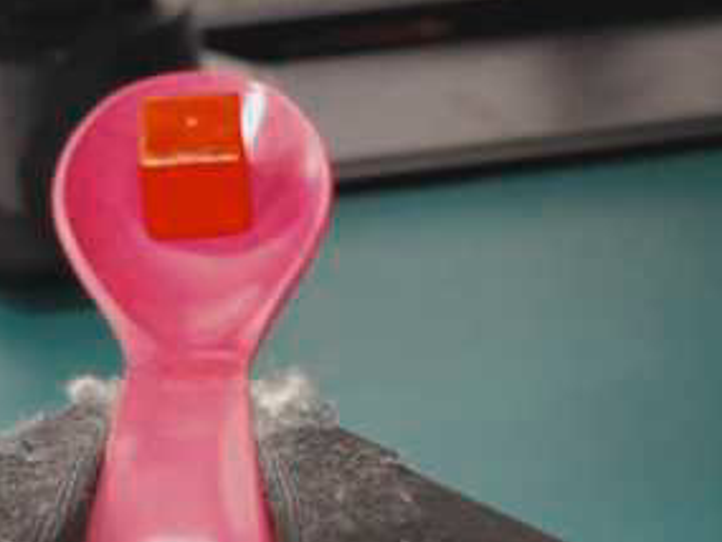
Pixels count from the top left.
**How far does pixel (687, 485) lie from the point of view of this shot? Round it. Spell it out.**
fifty-eight centimetres

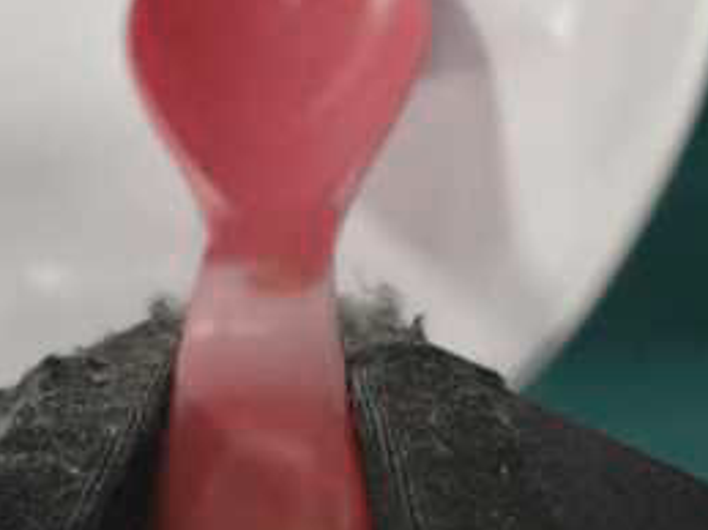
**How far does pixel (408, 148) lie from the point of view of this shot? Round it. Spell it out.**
twenty-three centimetres

